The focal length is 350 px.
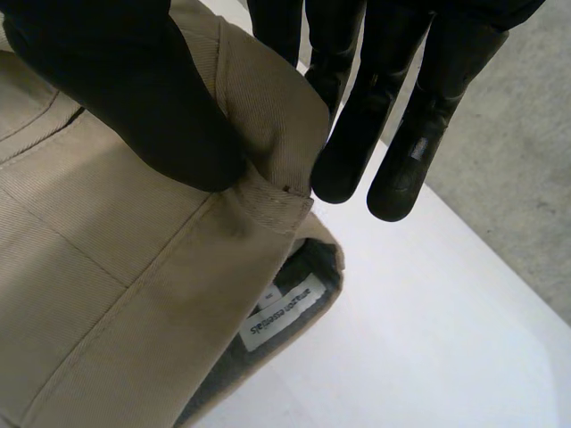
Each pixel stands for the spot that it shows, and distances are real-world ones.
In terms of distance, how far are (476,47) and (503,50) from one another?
1.873ft

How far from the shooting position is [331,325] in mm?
254

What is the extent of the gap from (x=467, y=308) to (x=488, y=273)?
161 millimetres

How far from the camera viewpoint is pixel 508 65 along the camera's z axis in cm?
54.3

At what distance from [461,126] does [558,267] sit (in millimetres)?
284

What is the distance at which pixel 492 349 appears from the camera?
365 millimetres

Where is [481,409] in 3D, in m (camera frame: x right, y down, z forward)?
(0.164, 0.164, 0.288)

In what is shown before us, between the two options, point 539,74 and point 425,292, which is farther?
point 539,74

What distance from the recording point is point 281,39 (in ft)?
0.424

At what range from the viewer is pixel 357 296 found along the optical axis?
0.292 metres

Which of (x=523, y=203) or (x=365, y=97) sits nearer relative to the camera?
(x=365, y=97)

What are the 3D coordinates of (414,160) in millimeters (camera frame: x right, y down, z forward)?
(42, -16, 111)

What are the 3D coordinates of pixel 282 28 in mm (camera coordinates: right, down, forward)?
(0, -65, 125)

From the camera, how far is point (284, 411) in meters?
0.189

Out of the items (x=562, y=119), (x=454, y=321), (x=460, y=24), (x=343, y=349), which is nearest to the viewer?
(x=460, y=24)

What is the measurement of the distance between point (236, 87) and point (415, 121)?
5.8cm

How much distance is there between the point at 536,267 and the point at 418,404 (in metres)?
0.478

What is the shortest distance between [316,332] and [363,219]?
0.181 metres

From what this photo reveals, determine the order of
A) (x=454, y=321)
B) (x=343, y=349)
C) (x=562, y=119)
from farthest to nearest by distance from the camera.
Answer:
(x=562, y=119) → (x=454, y=321) → (x=343, y=349)

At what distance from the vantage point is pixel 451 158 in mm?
619

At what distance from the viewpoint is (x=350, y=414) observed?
212mm

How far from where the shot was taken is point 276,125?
0.103 m

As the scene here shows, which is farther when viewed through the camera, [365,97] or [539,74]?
[539,74]
